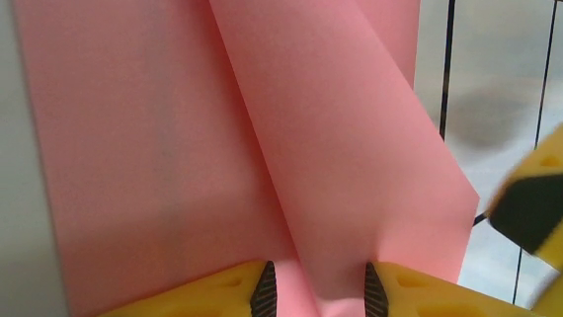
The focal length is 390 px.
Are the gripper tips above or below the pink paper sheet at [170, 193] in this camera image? below
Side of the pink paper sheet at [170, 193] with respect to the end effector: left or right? left
